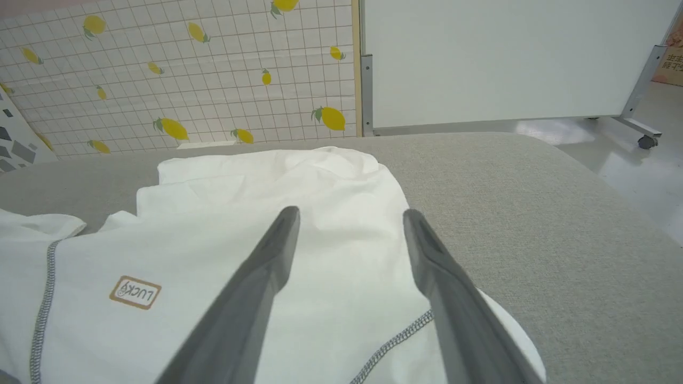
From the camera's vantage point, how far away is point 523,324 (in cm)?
19.3

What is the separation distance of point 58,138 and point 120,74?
17.31 inches

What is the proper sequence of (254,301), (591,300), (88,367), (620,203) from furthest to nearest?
(620,203) → (591,300) → (88,367) → (254,301)

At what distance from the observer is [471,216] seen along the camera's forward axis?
280mm

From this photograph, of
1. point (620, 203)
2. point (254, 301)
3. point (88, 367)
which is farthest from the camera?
point (620, 203)

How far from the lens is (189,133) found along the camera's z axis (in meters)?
0.963

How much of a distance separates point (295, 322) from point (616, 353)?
9.09 inches

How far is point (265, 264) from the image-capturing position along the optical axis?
3.03 inches

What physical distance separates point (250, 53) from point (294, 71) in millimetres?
142

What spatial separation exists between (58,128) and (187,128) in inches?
20.10

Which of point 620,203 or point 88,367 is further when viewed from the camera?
point 620,203

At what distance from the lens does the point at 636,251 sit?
24.8 centimetres

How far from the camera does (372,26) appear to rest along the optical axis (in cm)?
86.6

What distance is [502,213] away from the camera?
285 mm

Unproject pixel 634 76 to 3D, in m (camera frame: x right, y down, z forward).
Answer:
(1.128, -0.445, 0.949)

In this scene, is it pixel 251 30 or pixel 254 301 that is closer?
pixel 254 301

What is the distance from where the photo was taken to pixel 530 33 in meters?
0.877

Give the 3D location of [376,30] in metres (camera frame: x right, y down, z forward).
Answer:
(0.118, -0.541, 0.875)

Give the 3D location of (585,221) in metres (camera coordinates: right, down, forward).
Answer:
(0.266, 0.033, 0.279)

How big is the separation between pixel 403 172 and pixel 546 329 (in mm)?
213

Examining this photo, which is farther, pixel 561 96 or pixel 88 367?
pixel 561 96

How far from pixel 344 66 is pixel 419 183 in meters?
0.630

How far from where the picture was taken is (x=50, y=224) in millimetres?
285
